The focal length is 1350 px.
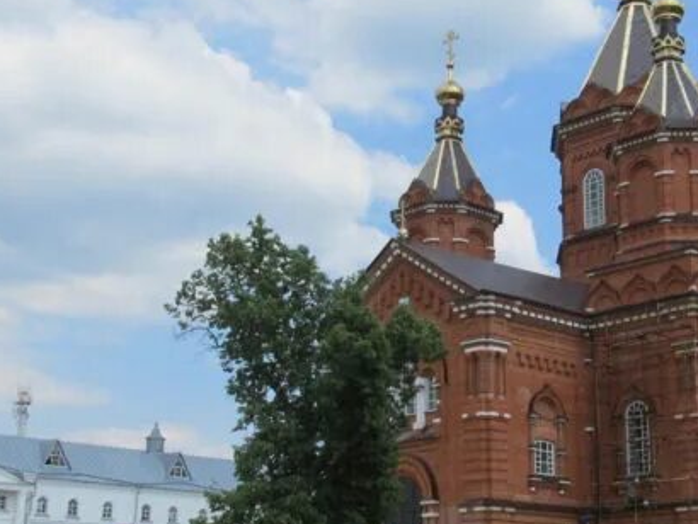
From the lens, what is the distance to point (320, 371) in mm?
29589

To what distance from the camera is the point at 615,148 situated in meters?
38.3

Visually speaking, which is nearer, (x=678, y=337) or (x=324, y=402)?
(x=324, y=402)

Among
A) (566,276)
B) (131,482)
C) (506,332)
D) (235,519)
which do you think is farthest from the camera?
(131,482)

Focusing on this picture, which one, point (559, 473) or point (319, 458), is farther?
point (559, 473)

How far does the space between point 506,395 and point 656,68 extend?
11.0 metres

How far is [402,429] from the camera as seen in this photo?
3088 centimetres

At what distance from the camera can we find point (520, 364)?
35.5 meters

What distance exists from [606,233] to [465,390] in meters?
8.37

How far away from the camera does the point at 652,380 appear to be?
118 ft

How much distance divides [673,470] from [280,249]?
1227 centimetres

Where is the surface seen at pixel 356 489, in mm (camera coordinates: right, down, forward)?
(174, 4971, 29654)

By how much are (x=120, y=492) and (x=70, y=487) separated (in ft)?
10.7

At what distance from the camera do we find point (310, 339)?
98.7 feet

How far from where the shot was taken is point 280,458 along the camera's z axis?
2954 cm

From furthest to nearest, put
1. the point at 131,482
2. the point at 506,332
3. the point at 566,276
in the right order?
the point at 131,482 > the point at 566,276 > the point at 506,332

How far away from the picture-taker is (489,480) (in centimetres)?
3381

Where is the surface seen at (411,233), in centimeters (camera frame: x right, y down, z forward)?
(215, -97, 4667)

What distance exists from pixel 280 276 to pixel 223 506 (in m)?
5.18

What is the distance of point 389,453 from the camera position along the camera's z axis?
96.8ft

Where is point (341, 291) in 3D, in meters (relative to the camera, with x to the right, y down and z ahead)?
(-0.16, 0.66, 30.11)

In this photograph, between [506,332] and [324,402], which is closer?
[324,402]

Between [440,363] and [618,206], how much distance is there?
721 cm
